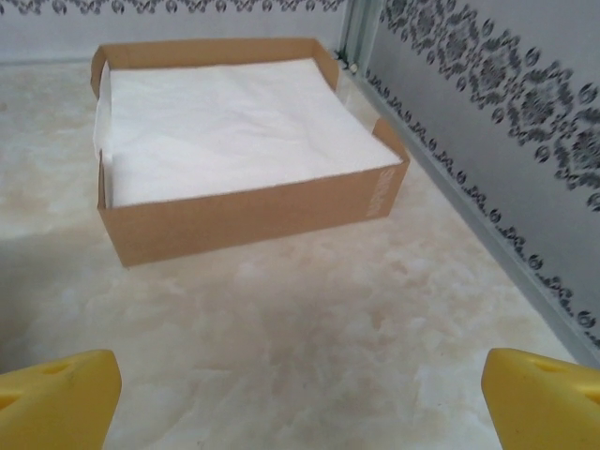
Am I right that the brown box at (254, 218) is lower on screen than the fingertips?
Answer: No.
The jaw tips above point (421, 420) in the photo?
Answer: Yes.
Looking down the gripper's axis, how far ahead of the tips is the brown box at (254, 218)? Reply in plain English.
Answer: Moving straight along its axis, the tool tip reaches the level of the brown box at (254, 218) after 162 millimetres.
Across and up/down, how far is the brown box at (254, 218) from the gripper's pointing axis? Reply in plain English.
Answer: The sideways and vertical offset from the gripper's axis to the brown box at (254, 218) is 31 millimetres left and 31 millimetres down.
